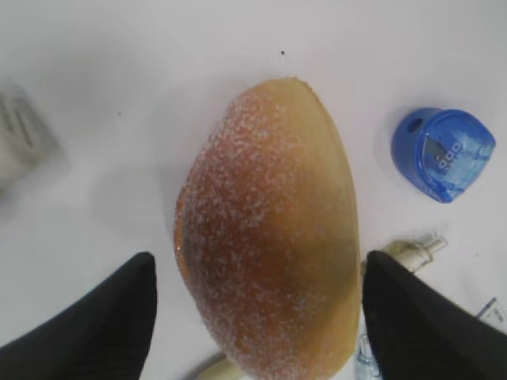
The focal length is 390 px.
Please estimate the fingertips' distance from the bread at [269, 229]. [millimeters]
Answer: From the fingertips, the distance to the bread at [269, 229] comes to 24 millimeters.
